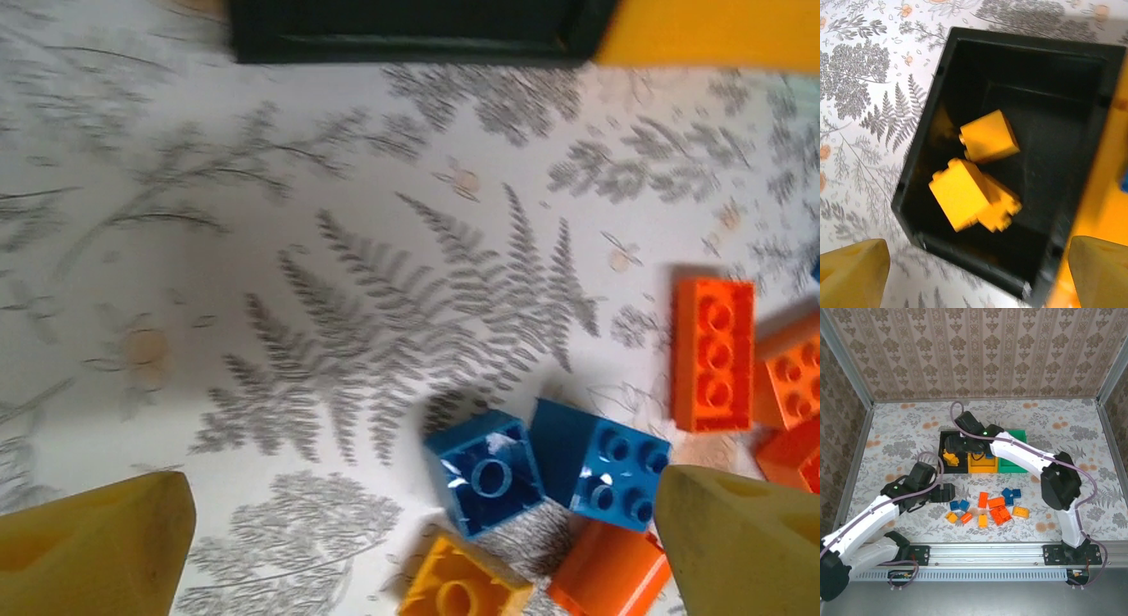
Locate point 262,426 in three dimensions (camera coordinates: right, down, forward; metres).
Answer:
(-0.051, 0.040, 0.168)

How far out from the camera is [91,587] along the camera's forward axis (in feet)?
0.22

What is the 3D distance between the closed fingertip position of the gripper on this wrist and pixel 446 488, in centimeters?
8.0

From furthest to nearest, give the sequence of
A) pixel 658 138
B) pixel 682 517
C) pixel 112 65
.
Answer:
1. pixel 658 138
2. pixel 112 65
3. pixel 682 517

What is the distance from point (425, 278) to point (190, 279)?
0.08 metres

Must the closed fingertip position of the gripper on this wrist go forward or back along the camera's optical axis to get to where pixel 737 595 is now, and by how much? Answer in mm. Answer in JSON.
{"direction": "back", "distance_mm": 22}

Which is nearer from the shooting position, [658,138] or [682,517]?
[682,517]

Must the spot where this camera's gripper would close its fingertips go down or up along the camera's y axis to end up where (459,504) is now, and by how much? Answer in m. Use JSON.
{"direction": "down", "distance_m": 0.031}

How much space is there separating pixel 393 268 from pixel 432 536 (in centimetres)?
9.9

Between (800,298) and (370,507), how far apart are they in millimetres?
222

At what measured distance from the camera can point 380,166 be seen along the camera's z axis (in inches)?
7.07

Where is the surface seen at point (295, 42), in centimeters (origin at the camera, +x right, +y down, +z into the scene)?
(-3.4, -7.6, 14.1)

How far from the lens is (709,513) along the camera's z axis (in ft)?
0.26

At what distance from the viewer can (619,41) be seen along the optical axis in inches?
6.50

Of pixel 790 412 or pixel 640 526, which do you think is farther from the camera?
pixel 790 412

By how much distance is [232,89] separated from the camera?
0.17 metres

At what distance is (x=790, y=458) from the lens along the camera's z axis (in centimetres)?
21.2

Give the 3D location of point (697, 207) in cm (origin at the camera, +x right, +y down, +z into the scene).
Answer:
(12.6, -4.4, 22.0)

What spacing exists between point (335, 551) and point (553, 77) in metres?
0.20

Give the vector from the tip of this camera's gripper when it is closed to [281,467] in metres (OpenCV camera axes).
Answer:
(-0.047, 0.019, 0.076)

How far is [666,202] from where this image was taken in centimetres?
21.5

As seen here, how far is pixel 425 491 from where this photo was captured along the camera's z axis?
0.602 feet

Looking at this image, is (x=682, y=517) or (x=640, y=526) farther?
(x=640, y=526)

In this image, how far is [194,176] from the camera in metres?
0.16

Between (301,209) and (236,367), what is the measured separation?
0.06m

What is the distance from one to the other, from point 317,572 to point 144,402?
8.2cm

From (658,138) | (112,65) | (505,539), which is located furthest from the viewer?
(658,138)
